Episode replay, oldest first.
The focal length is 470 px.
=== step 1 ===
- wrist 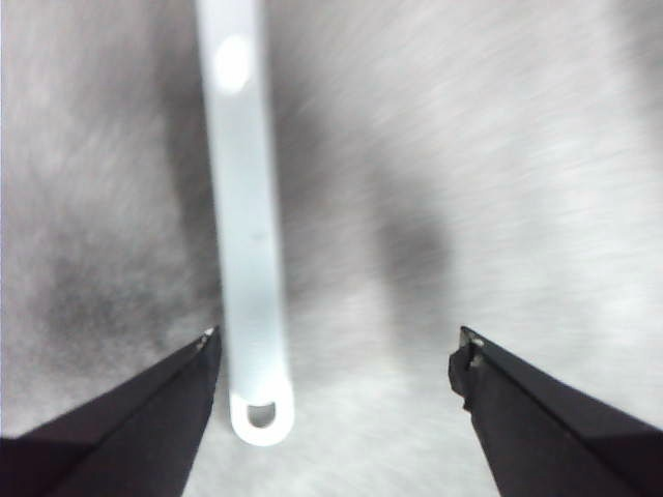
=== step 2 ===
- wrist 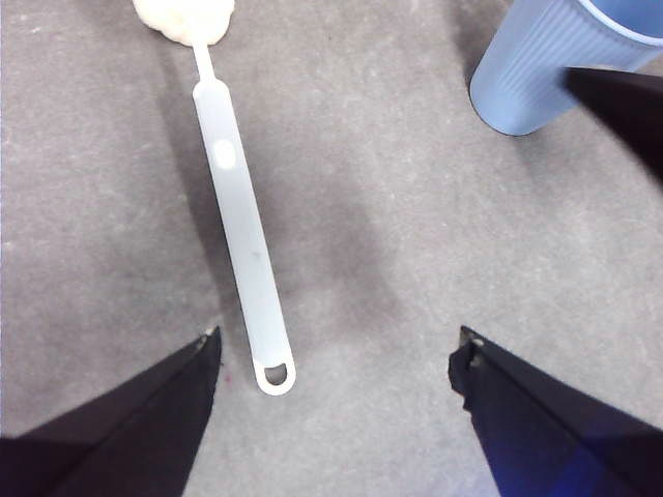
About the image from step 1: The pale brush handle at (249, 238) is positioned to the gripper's left.
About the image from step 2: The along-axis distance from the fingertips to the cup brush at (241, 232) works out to 12.0 centimeters.
